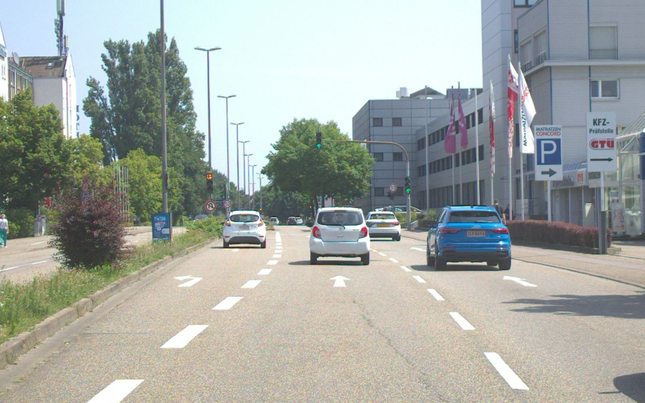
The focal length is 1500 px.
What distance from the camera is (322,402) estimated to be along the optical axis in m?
12.2

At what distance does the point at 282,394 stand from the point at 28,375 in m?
2.77

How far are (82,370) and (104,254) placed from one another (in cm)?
1400

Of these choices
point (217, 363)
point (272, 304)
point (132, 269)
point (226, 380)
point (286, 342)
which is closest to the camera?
point (226, 380)

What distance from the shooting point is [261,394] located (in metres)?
12.6

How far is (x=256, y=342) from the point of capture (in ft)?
58.0

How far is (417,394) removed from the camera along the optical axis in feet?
41.4

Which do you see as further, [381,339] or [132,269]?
[132,269]

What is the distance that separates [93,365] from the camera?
15093mm

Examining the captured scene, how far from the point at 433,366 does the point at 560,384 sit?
1.94 metres

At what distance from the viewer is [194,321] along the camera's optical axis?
20646 millimetres

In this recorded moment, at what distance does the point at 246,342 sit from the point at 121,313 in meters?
5.15

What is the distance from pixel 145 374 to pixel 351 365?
2.17 meters

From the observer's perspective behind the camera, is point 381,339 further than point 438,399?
Yes

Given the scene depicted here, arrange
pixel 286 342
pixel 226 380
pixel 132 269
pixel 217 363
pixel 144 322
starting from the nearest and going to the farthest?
pixel 226 380 → pixel 217 363 → pixel 286 342 → pixel 144 322 → pixel 132 269

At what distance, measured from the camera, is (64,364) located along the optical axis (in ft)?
49.6

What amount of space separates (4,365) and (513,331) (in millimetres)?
7725

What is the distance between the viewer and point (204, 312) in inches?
894

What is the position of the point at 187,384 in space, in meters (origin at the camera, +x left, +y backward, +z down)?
(1.20, -13.32, 1.63)

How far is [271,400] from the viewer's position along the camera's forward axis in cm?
1231

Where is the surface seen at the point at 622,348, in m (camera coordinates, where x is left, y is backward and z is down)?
(-3.38, -16.80, 1.64)

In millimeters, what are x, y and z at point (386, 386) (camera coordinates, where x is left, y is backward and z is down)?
(-569, -13191, 1627)

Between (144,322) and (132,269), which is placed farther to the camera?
(132,269)
